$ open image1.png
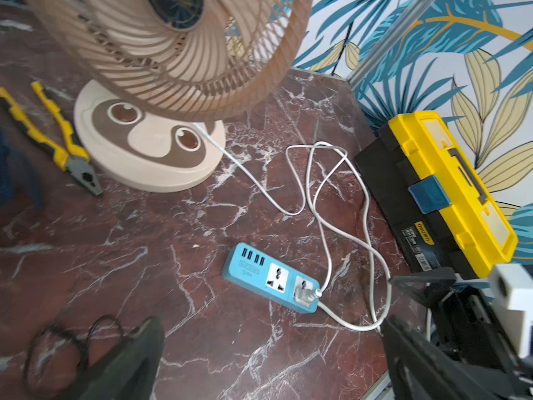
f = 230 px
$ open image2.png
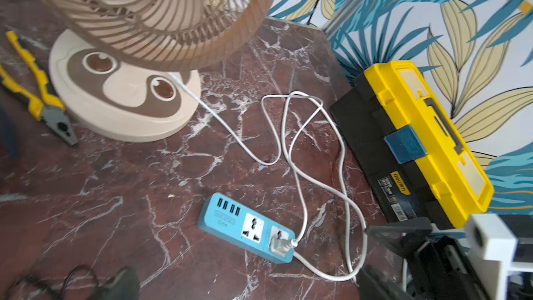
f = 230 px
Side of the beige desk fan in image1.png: left.
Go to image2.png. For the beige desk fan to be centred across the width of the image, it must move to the right.
